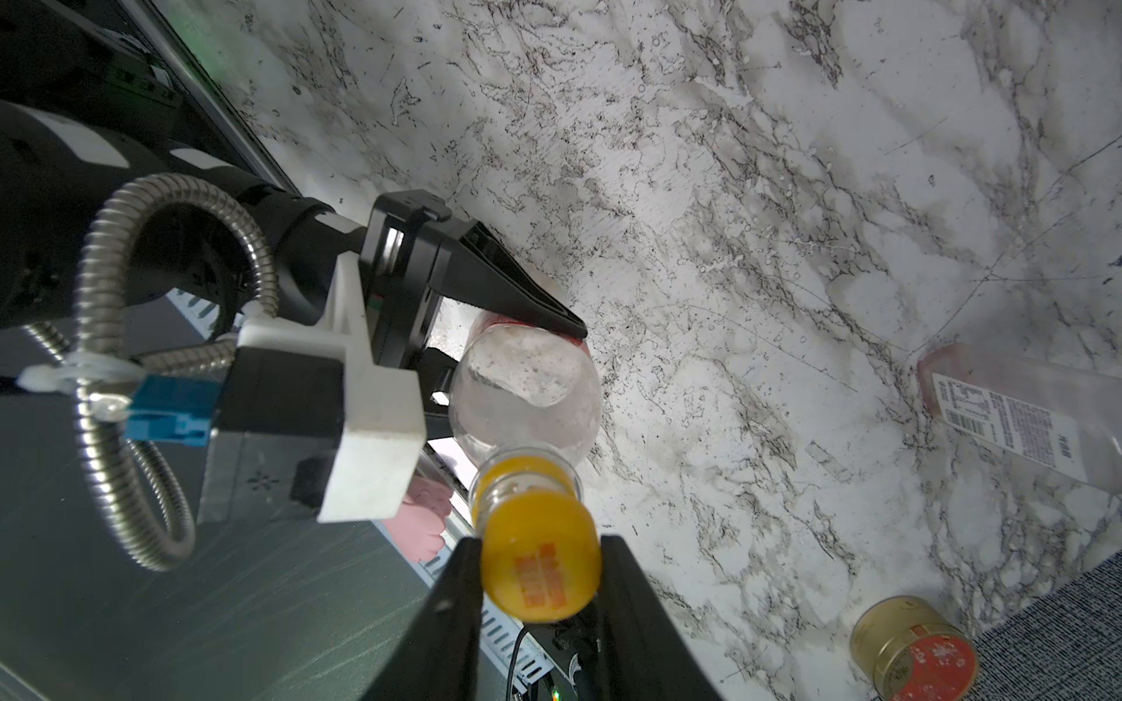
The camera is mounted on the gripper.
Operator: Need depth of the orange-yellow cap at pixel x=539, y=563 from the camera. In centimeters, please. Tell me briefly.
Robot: 8.1 centimeters, roughly.
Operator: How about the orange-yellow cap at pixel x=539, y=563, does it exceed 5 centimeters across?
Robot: No
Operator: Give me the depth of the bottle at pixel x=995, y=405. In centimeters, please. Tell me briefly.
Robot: It's roughly 29.5 centimeters from the lens.
